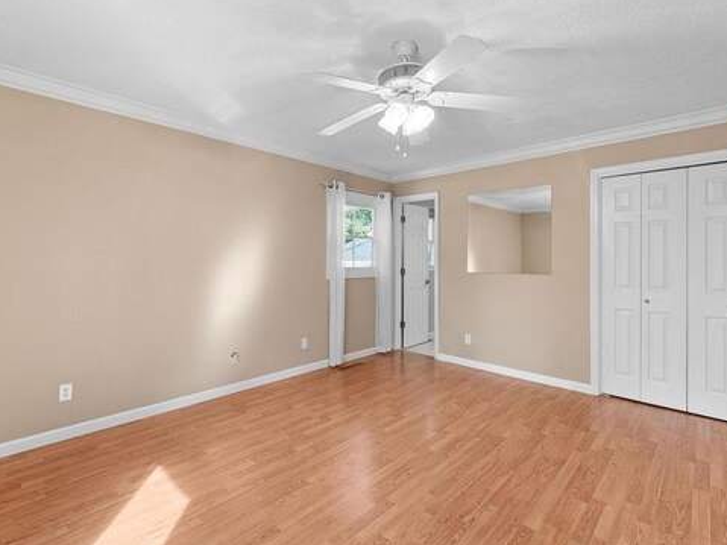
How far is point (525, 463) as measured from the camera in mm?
2647

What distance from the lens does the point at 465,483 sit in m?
2.42

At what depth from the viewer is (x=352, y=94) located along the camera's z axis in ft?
9.52

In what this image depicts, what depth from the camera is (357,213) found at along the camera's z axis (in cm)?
532

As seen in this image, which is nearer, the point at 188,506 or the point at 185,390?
the point at 188,506

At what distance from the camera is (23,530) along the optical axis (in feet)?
6.55

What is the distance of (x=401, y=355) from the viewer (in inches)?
215

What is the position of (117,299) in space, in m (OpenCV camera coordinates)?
(-2.00, 0.21, 3.18)

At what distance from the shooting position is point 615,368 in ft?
12.8

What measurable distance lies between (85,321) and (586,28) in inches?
152

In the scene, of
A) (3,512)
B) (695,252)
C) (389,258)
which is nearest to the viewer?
(3,512)

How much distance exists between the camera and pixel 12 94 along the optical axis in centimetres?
261

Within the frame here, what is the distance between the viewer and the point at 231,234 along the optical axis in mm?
3908

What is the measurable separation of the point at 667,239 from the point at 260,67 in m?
3.74

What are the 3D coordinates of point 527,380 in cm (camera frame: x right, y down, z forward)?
(182, 118, 442)

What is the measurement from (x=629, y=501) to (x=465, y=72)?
2.73 metres

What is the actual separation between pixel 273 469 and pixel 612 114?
386 centimetres

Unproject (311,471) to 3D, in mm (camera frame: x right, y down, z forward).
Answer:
(-329, 1256, 2550)

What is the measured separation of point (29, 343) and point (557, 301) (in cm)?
465

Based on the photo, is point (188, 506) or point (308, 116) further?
point (308, 116)

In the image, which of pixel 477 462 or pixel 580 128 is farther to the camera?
pixel 580 128

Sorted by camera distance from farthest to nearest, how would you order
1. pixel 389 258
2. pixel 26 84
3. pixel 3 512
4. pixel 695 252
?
pixel 389 258
pixel 695 252
pixel 26 84
pixel 3 512

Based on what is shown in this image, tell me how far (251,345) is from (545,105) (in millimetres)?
3529
